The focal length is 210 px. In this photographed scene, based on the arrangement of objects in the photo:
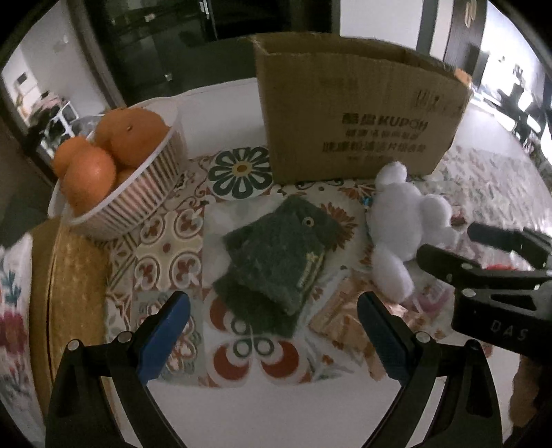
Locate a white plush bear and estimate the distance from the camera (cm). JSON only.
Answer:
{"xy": [407, 221], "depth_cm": 15.8}

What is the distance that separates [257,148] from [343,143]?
13.4 cm

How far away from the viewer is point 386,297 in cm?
15.9

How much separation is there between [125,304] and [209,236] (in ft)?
0.436

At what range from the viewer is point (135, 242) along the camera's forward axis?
22.7cm

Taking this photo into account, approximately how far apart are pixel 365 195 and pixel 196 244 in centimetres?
20.0

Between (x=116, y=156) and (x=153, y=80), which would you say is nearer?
(x=116, y=156)

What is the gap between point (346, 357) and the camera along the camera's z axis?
15.7 centimetres

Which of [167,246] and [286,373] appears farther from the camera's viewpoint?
[167,246]

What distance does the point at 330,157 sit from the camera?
205mm

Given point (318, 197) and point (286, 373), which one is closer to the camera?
point (286, 373)

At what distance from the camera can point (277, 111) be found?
15.3 centimetres

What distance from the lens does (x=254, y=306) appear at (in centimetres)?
17.7

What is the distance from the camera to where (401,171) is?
196mm

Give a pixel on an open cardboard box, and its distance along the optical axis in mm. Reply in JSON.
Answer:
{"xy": [355, 114], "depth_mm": 156}

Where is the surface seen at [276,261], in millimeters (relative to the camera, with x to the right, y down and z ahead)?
(3, 22, 173)

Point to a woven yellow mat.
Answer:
(69, 293)

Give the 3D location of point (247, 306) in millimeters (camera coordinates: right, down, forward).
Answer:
(-22, 63, 178)

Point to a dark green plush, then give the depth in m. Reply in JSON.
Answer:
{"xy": [276, 255], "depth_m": 0.177}

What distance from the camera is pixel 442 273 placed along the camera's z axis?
97 millimetres

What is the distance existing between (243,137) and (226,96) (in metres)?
0.177
